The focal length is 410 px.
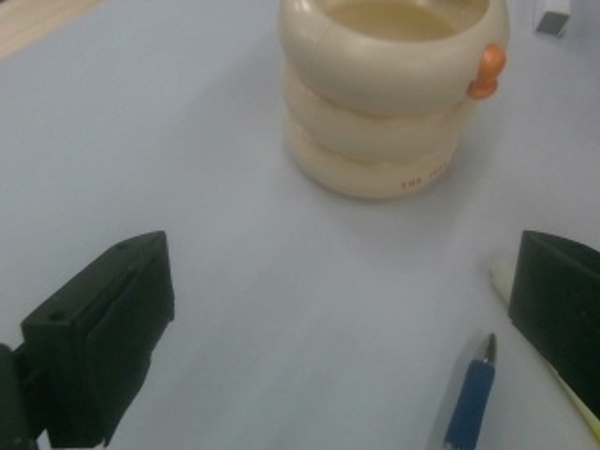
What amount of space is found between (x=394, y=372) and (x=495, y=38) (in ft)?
0.49

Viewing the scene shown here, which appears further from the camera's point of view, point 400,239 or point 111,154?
point 111,154

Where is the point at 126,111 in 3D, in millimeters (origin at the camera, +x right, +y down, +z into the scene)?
(-115, -75, 269)

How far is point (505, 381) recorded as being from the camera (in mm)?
188

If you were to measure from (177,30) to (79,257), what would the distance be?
0.19 metres

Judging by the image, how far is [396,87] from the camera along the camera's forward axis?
0.16 meters

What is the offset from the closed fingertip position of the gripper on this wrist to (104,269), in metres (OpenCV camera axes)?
(-0.046, 0.001, -0.038)

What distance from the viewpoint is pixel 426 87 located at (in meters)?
0.16

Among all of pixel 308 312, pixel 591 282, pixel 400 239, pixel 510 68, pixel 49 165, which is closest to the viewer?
pixel 591 282

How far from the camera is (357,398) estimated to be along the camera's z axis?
18.4 centimetres

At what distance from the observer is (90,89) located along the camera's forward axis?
279mm

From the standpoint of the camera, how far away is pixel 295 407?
181 mm

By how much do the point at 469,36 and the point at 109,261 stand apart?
15.3cm

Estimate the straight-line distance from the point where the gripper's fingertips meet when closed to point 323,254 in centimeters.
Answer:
10.5

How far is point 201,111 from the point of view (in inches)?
10.60

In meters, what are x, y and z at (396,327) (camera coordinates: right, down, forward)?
(0.047, 0.050, 0.200)

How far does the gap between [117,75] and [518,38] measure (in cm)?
30.1

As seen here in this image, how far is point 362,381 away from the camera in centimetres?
18.7

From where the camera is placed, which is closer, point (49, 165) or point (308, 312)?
point (308, 312)

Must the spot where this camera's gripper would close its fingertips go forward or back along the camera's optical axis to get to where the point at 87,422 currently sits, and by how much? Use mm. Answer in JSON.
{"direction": "back", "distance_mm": 49}

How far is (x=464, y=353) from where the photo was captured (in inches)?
7.63

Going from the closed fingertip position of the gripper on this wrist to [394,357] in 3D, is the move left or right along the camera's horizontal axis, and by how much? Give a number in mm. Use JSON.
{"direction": "right", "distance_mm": 35}

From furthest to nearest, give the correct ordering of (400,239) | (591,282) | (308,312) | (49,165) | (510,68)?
(510,68) → (49,165) → (400,239) → (308,312) → (591,282)

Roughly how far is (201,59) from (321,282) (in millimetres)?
192

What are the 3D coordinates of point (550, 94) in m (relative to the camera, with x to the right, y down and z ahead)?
(0.174, -0.091, 0.281)

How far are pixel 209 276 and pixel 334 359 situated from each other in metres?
0.08
